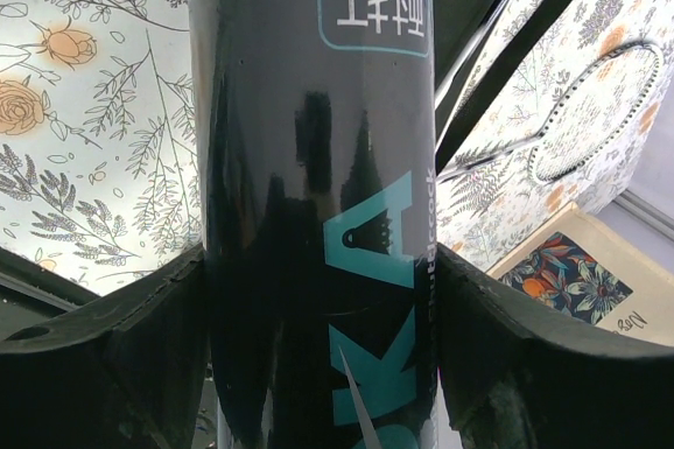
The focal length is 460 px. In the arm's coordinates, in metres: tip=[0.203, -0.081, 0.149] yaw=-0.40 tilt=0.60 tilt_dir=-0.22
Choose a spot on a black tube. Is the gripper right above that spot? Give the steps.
Black tube: at (303, 138)
Spot straight below the gripper: (174, 67)
Offset right in the image ~ -0.012 m (measured in the arm's xy plane; from this camera angle, the point appears right of the landing spot)
Offset up in the image ~ 0.058 m (measured in the arm's xy plane; from this camera angle, the point appears below the landing spot)
Image right, in the arm's axes = (cos(yaw), sin(yaw)) = (cos(-0.40), sin(-0.40)) = (0.921, -0.389)
Image up, in the arm's axes = (-sin(yaw), cos(yaw)) = (0.389, 0.921)
Move = offset right * image right + offset up * image up = -0.012 * (0.921, -0.389) + 0.058 * (0.389, 0.921) = (0.012, 0.058) m
Goal = tip + move = (0.203, -0.081) + (0.012, 0.058) = (0.215, -0.023) m
Length of the move = sqrt(0.012**2 + 0.058**2) = 0.059 m
Lined up (within 0.02 m)? 0.059 >= 0.02, so no
